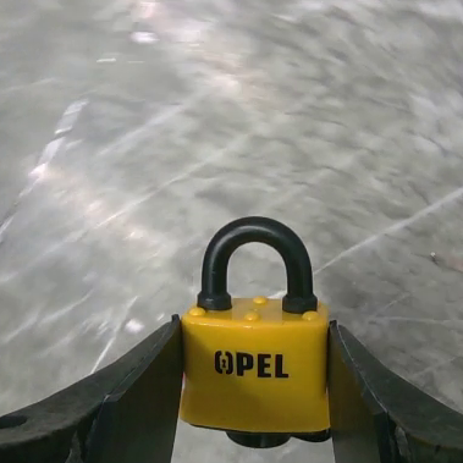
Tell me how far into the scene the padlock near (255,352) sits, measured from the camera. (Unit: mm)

Close to 136 millimetres.

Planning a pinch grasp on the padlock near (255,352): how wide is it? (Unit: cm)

About 4.1 centimetres across.

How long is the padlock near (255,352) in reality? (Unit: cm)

Looks like 6.8 centimetres.

